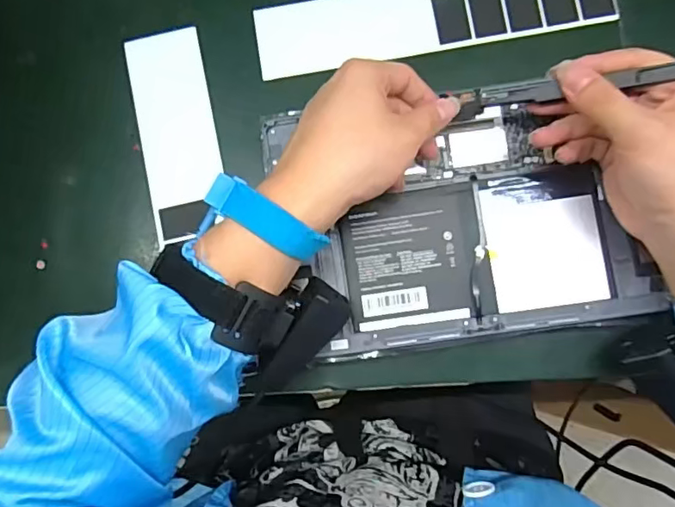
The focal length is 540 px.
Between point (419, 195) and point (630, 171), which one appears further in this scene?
point (419, 195)

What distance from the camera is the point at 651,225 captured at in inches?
12.41

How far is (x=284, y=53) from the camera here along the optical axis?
0.41 meters

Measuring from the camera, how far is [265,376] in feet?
1.08

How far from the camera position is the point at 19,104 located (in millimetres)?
416

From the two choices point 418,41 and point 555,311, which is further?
point 418,41

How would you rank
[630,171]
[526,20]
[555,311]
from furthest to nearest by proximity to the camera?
[526,20], [555,311], [630,171]

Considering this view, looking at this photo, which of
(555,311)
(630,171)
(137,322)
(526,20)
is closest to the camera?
(137,322)

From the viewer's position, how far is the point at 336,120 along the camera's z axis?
0.969 ft

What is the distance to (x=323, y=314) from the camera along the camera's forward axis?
320 mm

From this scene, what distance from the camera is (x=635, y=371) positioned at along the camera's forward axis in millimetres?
348

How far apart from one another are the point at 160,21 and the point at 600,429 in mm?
808

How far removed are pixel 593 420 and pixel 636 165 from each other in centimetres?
66.3

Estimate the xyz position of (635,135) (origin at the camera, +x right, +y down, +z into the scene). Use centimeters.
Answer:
(16.1, -6.4, 29.2)

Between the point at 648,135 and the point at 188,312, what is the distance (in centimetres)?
25.9

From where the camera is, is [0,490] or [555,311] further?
[555,311]

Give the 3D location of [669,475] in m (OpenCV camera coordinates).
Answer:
(0.221, 0.148, 0.362)

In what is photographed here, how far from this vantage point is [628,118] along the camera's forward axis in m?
0.29

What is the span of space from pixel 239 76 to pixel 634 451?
0.40 meters

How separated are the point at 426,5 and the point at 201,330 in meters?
0.29

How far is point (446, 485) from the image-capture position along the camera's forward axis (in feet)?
1.26

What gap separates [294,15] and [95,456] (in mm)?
329

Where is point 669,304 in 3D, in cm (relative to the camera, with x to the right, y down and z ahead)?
(21.3, 3.3, 34.9)
